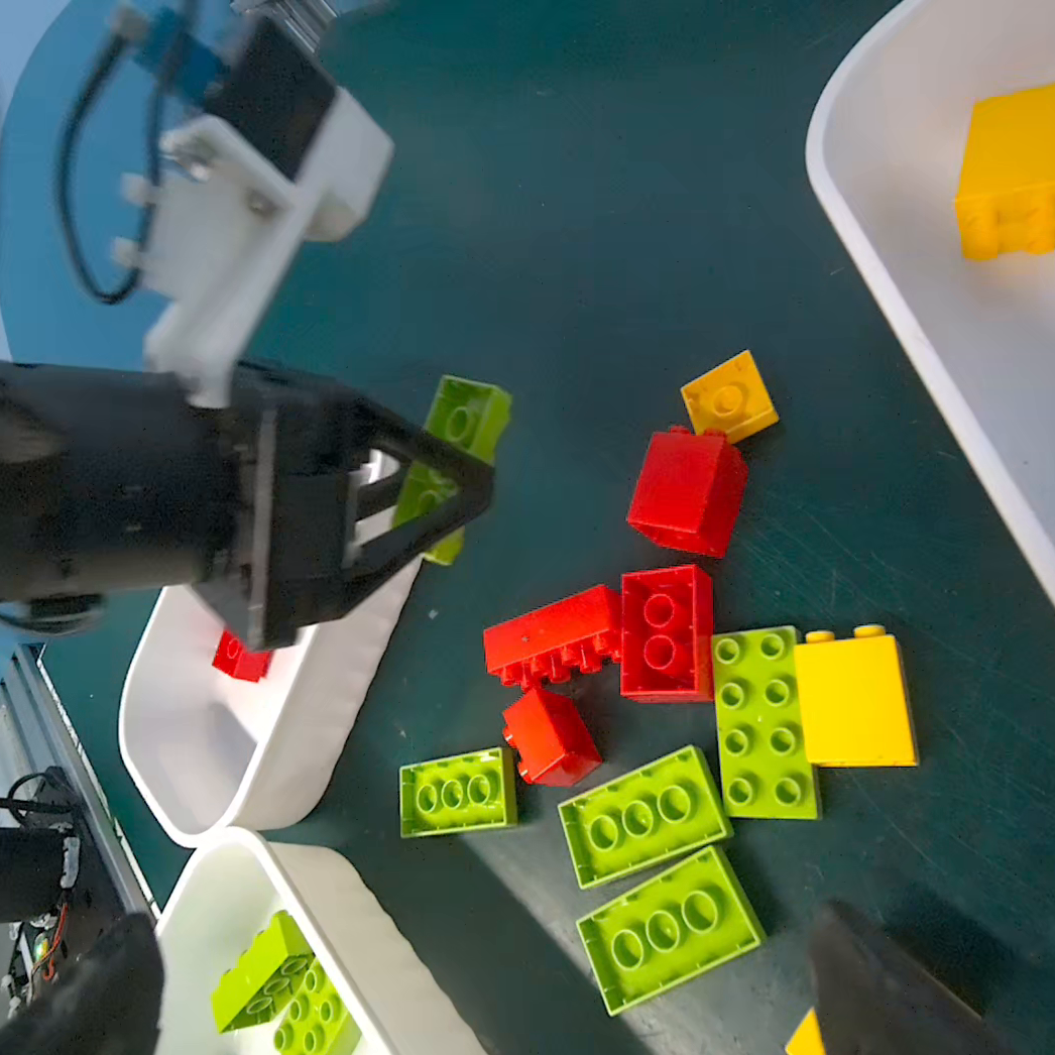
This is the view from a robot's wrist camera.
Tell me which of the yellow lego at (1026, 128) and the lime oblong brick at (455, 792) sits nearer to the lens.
the yellow lego
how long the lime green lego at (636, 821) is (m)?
approximately 0.064 meters
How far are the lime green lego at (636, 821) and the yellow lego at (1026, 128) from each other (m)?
approximately 0.266 meters
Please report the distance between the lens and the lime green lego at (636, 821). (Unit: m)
approximately 0.270 meters
